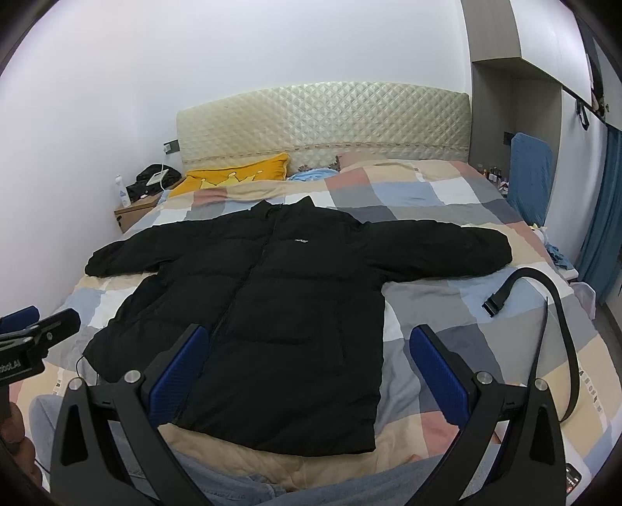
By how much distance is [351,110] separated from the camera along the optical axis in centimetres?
106.2

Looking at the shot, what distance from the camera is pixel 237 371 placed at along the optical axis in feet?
1.01

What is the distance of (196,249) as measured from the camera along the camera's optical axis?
24.94 inches

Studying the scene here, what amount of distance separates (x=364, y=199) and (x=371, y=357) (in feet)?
2.17

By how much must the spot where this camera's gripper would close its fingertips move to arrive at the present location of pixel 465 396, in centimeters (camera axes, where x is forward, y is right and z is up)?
(-7.3, 5.0, -0.9)

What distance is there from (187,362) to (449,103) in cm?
146.7

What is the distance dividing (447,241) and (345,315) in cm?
32.3

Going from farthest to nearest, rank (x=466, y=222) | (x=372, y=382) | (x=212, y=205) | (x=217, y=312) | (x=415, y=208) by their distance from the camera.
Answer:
(x=212, y=205)
(x=415, y=208)
(x=466, y=222)
(x=217, y=312)
(x=372, y=382)

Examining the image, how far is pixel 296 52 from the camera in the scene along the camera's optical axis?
3.134ft

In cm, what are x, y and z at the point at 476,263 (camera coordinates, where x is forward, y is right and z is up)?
(48.2, 40.8, -1.6)

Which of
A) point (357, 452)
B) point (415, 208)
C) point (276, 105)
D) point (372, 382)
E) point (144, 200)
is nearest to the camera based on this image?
point (357, 452)

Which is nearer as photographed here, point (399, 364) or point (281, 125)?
point (399, 364)

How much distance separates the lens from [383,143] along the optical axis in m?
1.13

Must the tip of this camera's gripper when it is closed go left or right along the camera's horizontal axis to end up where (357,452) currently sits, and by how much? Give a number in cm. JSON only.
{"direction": "right", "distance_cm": 5.6}

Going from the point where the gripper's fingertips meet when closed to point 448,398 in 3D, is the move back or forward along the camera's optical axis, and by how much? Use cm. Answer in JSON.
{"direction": "back", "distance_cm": 6.4}

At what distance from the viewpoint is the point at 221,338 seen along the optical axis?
1.191 feet

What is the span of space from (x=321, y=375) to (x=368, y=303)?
0.17 metres

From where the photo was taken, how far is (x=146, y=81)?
1.02 metres

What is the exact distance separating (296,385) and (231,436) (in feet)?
0.37

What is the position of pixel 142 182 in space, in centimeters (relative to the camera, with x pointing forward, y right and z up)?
(129.5, -113.9, 50.5)

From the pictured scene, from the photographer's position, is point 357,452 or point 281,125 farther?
point 281,125

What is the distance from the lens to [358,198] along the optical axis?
877mm

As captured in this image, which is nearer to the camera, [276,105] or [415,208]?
[415,208]

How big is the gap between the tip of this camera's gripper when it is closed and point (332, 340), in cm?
24.5

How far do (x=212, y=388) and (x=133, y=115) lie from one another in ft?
6.20

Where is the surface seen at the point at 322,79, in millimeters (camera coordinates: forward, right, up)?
(1038, 74, 954)

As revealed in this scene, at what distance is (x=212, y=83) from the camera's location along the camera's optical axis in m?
1.07
